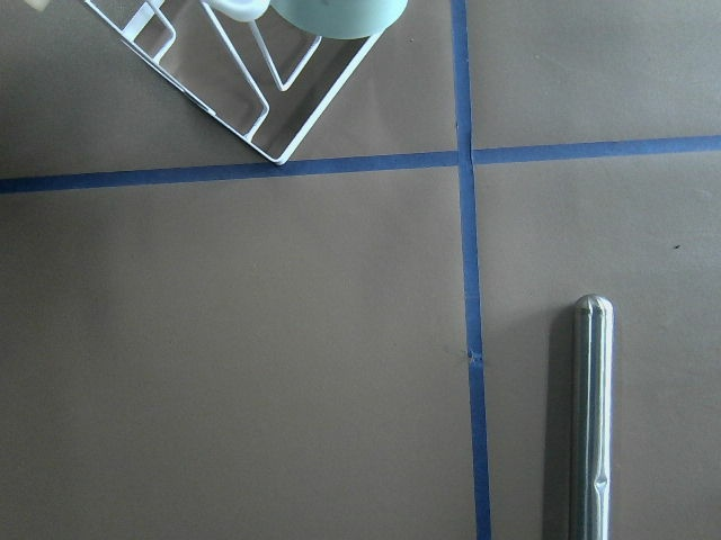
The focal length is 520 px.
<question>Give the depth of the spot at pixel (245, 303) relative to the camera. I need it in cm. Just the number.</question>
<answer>35</answer>
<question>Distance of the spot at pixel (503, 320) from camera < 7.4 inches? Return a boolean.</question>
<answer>False</answer>
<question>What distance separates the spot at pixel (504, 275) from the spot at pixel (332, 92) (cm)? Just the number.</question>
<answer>16</answer>
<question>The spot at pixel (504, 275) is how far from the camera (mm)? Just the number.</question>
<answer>346</answer>
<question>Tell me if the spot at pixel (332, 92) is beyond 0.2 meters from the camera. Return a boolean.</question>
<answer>True</answer>
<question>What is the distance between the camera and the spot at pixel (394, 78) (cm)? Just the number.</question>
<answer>34</answer>
